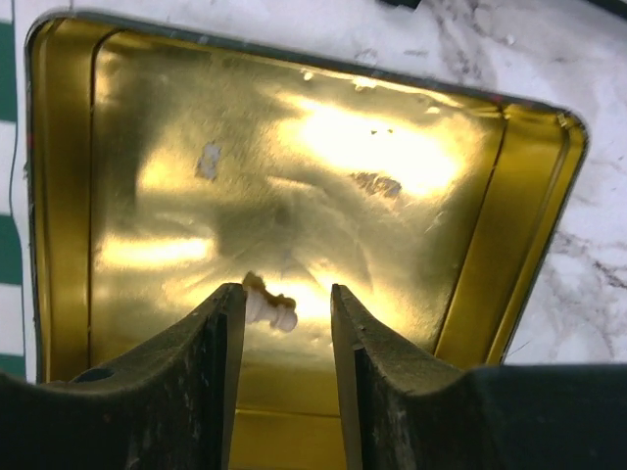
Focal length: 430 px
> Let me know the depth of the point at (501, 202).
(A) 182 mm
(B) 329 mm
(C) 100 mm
(A) 182 mm
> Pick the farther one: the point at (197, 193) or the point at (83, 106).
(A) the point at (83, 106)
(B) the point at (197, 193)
(B) the point at (197, 193)
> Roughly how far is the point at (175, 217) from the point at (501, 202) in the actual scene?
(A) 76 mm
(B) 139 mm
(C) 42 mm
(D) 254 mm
(B) 139 mm
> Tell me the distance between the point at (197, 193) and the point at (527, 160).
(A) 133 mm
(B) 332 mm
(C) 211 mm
(A) 133 mm
